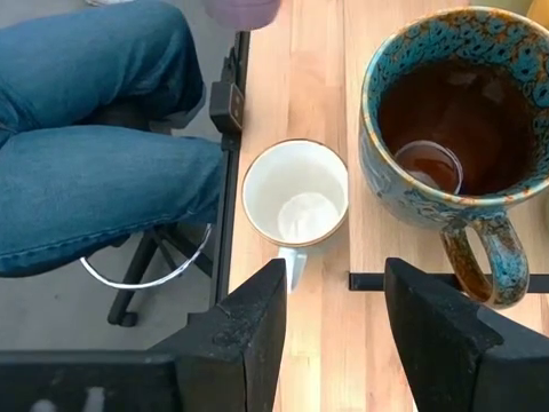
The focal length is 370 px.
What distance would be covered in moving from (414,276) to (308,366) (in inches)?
13.01

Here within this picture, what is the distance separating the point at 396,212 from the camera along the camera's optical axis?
0.202 m

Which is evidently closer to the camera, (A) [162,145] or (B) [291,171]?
(B) [291,171]

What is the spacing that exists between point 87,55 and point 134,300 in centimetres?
85.8

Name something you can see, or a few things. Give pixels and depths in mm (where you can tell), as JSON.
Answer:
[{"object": "dark brown mug", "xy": [474, 109], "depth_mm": 212}, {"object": "white mug", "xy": [293, 191], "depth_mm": 316}, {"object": "bar", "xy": [451, 279]}]

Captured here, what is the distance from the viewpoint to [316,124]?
17.88 inches

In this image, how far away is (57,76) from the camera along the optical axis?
653mm

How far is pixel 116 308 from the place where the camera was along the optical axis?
1213 mm

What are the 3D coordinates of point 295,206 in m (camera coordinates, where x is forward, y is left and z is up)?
(0.312, -0.018, 0.000)

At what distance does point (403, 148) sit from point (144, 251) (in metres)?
1.069

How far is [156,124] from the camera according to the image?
2.757 feet

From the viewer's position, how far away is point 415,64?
0.635 ft

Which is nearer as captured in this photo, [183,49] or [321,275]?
[321,275]

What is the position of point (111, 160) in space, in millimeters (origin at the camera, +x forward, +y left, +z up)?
(596, 251, 70)

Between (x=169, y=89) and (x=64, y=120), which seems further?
(x=169, y=89)

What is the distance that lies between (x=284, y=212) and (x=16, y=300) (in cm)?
142.1

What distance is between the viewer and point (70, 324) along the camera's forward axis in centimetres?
130.2

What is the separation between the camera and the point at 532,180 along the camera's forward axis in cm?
15.4
